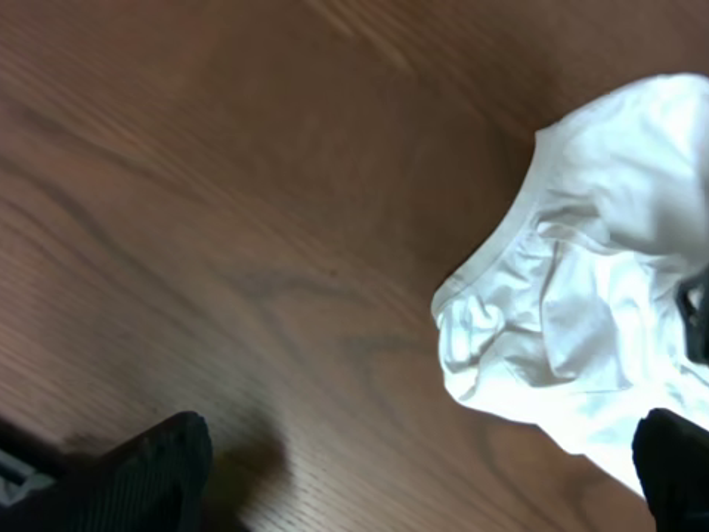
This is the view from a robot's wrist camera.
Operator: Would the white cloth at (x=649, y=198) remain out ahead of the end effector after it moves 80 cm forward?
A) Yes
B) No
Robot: B) No
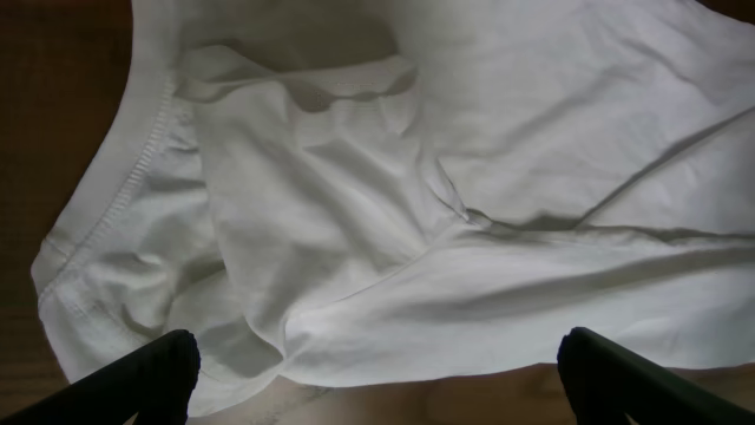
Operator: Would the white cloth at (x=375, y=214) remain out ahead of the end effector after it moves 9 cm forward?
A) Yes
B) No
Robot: A) Yes
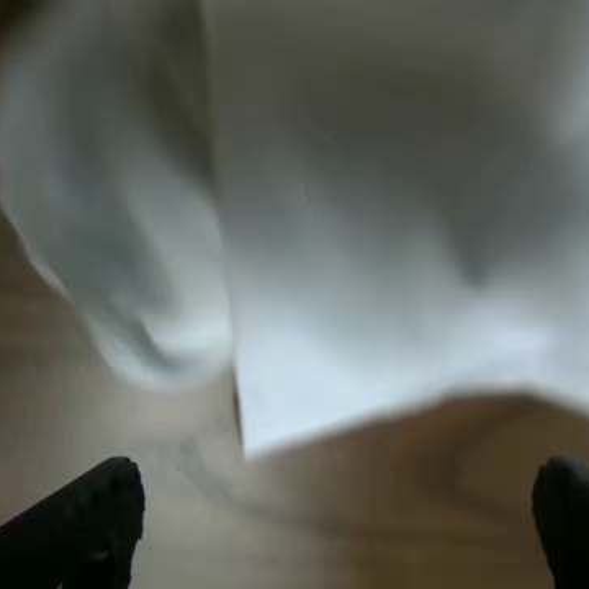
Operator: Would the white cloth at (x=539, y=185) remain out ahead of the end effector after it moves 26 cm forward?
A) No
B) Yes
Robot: A) No
